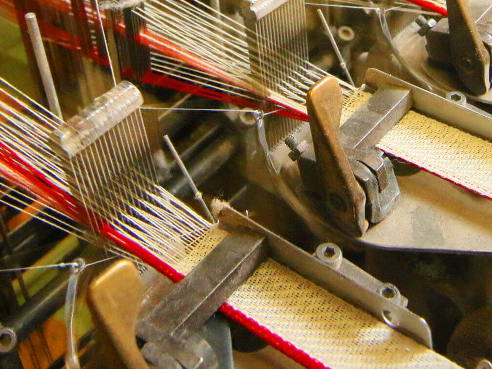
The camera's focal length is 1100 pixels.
distance between the metal rod @ (x=43, y=64) and the metal bracket @ (x=338, y=277) (inches) = 6.4
the metal bracket @ (x=338, y=277) z-depth (inches) = 17.8
dist point (x=289, y=7) to the rusty metal part @ (x=335, y=158) (inches) = 4.4
